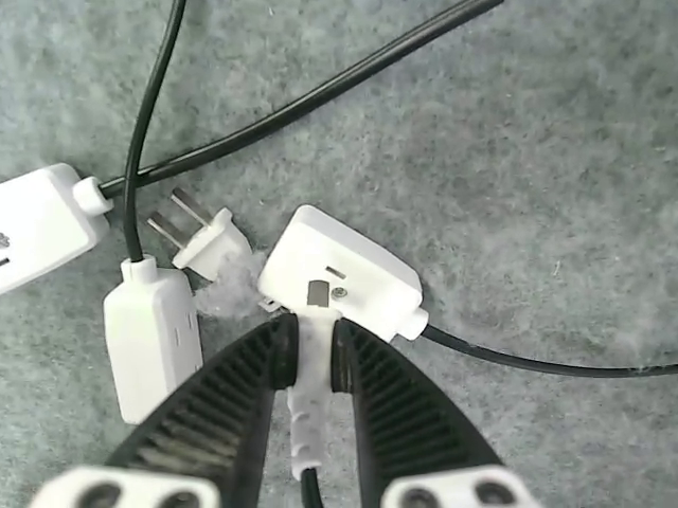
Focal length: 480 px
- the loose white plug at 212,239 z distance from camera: 6.2in
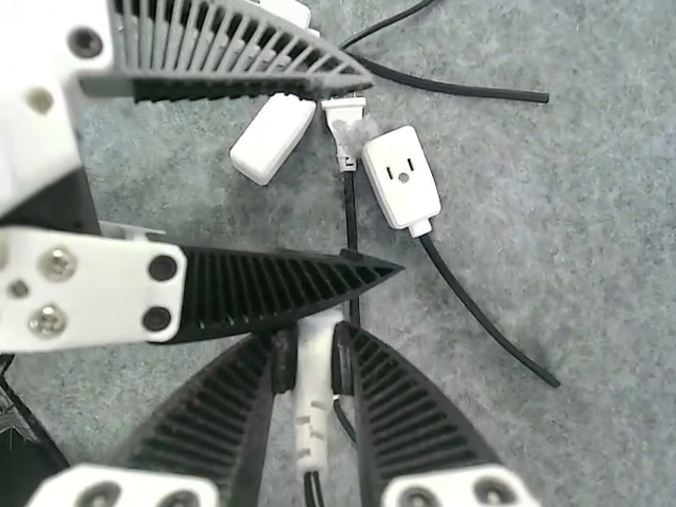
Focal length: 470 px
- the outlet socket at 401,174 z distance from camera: 10.0in
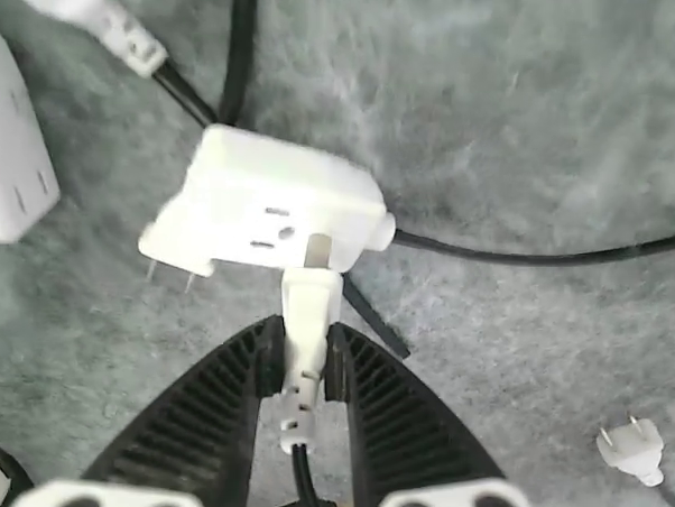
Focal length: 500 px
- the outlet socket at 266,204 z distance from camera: 5.1in
